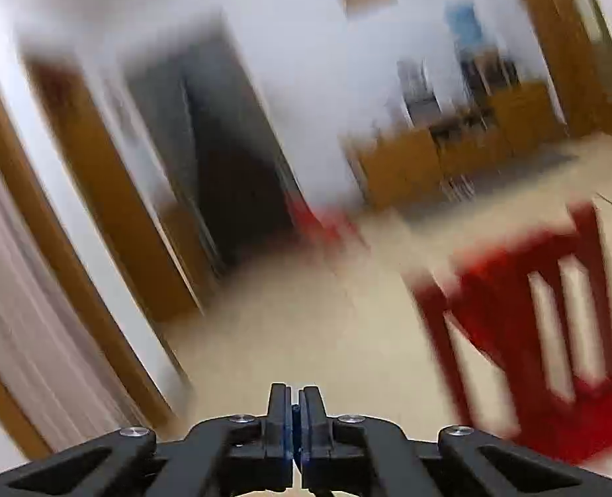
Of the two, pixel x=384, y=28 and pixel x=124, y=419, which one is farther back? pixel x=384, y=28
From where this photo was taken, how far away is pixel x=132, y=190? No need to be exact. 10 ft
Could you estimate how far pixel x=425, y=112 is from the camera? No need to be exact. 12 ft
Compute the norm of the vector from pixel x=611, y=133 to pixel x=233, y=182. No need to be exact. 10 ft
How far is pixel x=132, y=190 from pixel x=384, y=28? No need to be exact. 7 ft
